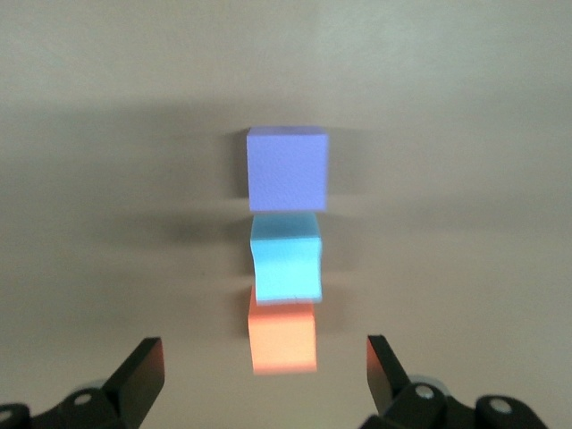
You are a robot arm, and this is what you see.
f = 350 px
1. what's the real distance pixel (421, 345) to the purple block at (287, 168)
Reply in plain English.
approx 0.286 metres
2. what's the real distance pixel (239, 22) to pixel (510, 92)
Reply in plain English.
approx 0.237 metres
3. what's the real distance pixel (35, 133) to pixel (391, 107)
Reply in plain English.
approx 0.312 metres
